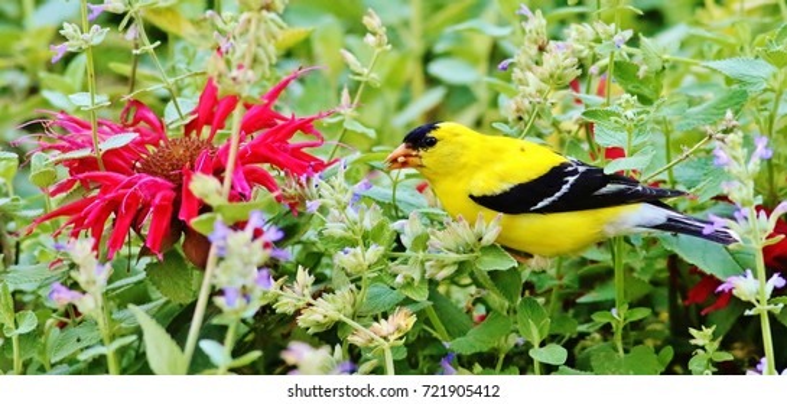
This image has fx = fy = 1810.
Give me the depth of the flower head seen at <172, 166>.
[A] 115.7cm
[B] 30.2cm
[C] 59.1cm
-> C
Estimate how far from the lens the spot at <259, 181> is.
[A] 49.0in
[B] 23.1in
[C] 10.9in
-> B
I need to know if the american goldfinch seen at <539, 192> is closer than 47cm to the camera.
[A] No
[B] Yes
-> A
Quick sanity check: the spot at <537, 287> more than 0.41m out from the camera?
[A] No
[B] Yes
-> B
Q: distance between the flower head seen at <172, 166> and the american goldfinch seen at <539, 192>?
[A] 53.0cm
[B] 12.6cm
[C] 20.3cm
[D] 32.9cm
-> B
